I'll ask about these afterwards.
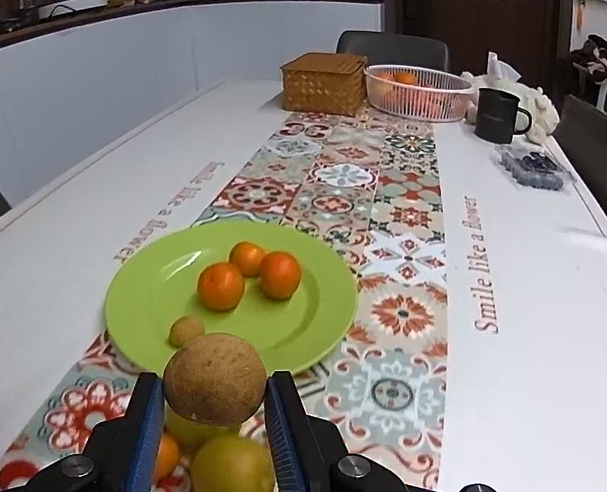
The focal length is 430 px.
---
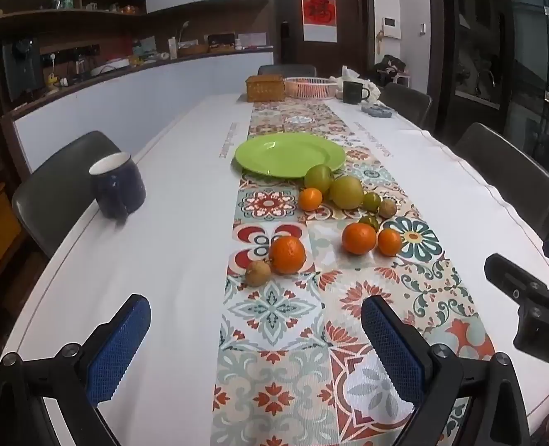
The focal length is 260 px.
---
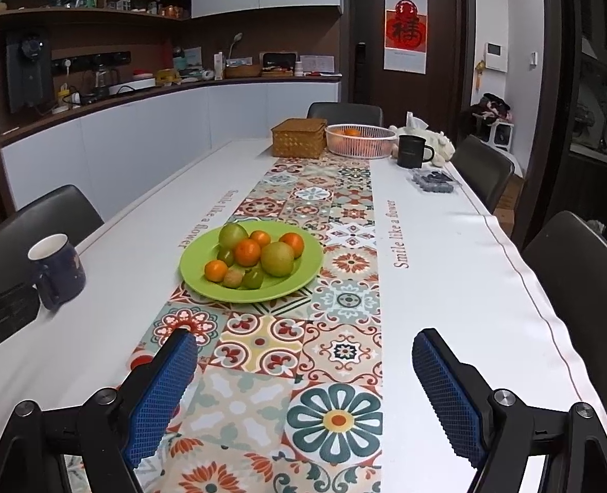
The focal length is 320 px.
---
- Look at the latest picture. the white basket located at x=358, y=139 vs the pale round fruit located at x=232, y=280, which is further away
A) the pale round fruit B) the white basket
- B)
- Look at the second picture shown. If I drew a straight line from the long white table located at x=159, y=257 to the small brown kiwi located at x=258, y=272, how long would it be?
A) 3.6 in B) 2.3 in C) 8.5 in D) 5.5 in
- D)
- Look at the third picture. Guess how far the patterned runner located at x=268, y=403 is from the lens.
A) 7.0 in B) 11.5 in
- B)
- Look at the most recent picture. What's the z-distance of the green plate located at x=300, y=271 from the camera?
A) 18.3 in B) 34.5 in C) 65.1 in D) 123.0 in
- A)
